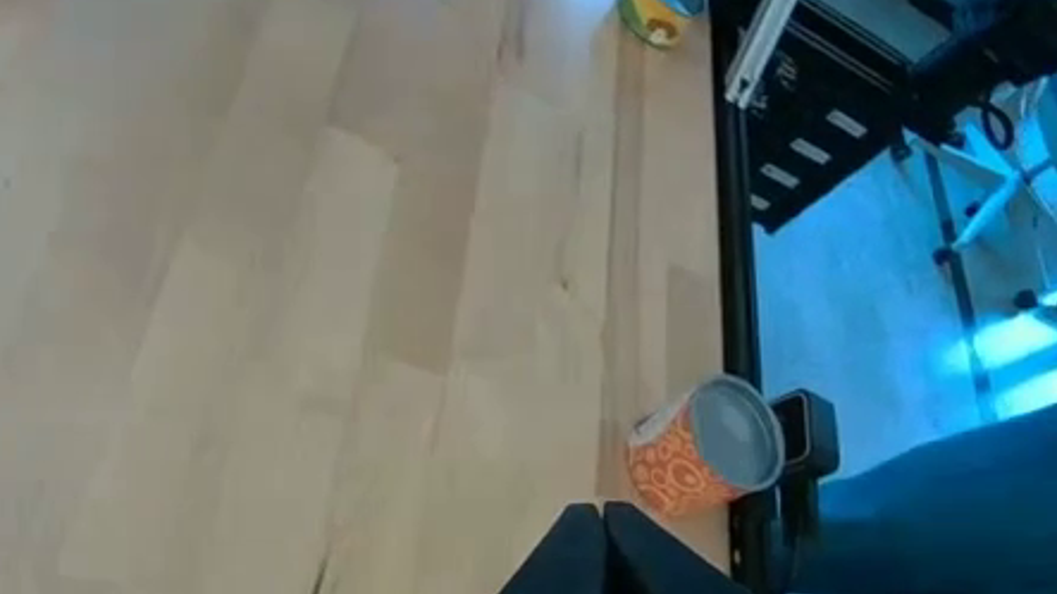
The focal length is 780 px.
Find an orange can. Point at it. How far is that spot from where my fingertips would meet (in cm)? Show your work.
Where the fingertips would meet: at (591, 537), depth: about 11.0 cm
Orange can: at (705, 449), depth: about 39.8 cm
Ahead = object depth - fingertip depth = 39.8 - 11.0 = 28.8 cm
Right of the fingertips: about 8.5 cm
Down from the fingertips: about 0.6 cm
Straight-line distance = sqrt(ahead^2 + right^2 + down^2) = sqrt(28.8^2 + 8.5^2 + 0.6^2) = 30.0 cm
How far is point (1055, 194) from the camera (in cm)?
272.5
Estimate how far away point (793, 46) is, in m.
0.708
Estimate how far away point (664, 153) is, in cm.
56.8
